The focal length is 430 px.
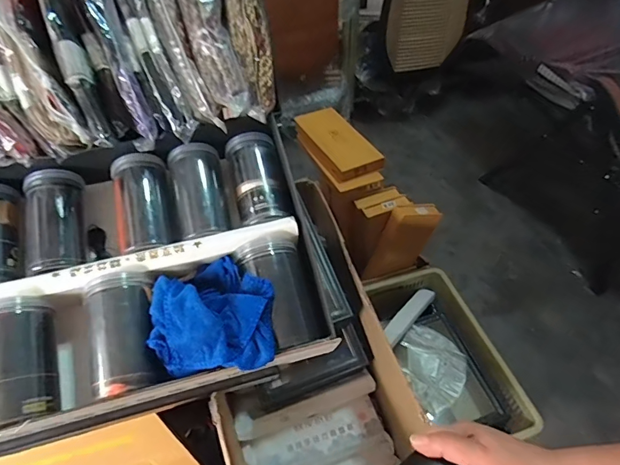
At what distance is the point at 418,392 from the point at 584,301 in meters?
0.826

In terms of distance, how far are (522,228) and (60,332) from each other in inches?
69.18

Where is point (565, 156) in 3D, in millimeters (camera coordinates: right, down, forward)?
(931, -278, 1553)

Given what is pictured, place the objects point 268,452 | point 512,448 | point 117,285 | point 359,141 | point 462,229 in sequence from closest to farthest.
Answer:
point 512,448
point 117,285
point 268,452
point 359,141
point 462,229

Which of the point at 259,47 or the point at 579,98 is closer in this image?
the point at 259,47

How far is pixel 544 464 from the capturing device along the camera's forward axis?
0.330m

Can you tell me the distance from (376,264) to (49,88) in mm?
1010

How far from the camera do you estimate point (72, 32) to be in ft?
1.506

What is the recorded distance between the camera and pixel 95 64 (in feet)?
1.537

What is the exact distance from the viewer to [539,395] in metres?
1.320

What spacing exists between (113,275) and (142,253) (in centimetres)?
3.6

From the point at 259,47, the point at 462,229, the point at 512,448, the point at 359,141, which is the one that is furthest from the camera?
the point at 462,229

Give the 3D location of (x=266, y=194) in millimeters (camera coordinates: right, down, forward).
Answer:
(-51, -45, 503)

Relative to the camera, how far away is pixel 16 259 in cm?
47.3

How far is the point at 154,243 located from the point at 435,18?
1.877 metres

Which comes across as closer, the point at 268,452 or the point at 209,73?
the point at 209,73

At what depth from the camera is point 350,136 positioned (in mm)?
1304

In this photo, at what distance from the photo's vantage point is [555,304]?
59.64 inches

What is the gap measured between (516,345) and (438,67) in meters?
1.337

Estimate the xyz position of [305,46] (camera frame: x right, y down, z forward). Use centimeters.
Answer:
(-1.8, -82.0, 188.1)

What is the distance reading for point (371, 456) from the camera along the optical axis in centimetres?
90.3

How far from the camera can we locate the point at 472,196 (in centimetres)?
194.0

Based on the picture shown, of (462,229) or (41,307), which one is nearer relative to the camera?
(41,307)
